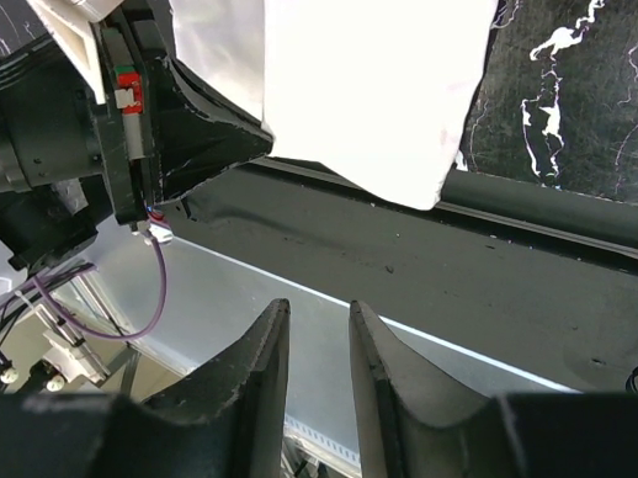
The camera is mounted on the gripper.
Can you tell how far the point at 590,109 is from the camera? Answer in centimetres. 22.1 cm
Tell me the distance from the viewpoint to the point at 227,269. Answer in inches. 21.0 in
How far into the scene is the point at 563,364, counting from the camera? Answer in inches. 12.9 in
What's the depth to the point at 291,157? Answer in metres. 0.341 m
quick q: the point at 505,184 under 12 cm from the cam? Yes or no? no
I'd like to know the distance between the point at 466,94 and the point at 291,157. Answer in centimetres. 13.6 cm
